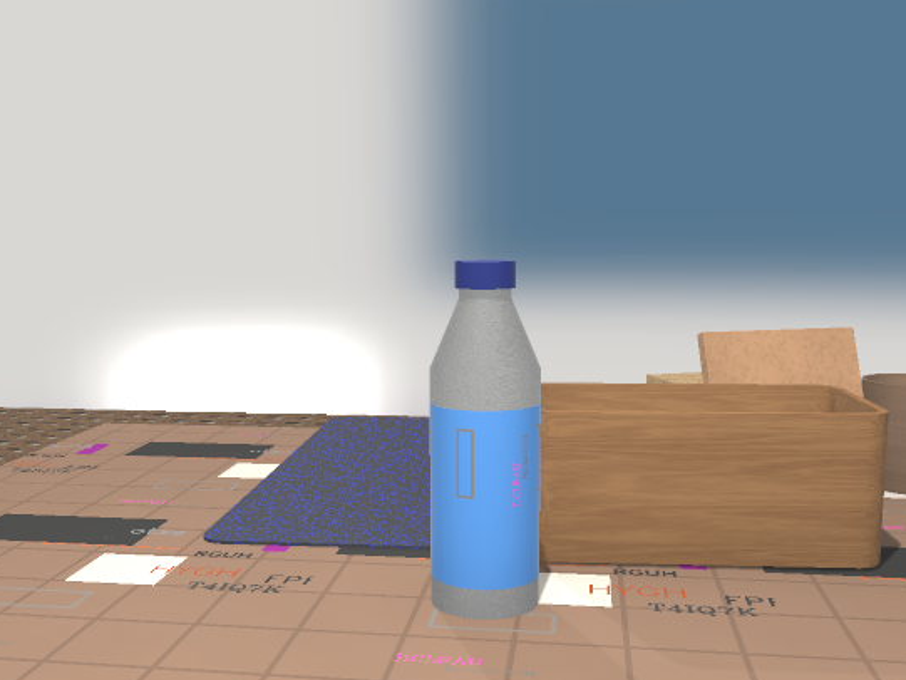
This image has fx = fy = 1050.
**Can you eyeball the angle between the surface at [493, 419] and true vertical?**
0 deg

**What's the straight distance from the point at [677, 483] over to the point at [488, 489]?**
133 mm

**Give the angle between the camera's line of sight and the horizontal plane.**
6 deg

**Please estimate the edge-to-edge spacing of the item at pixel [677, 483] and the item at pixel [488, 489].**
39 mm

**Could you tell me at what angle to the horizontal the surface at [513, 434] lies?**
90 deg

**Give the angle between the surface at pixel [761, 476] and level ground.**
90 deg

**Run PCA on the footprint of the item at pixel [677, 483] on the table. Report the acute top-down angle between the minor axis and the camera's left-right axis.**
87 deg

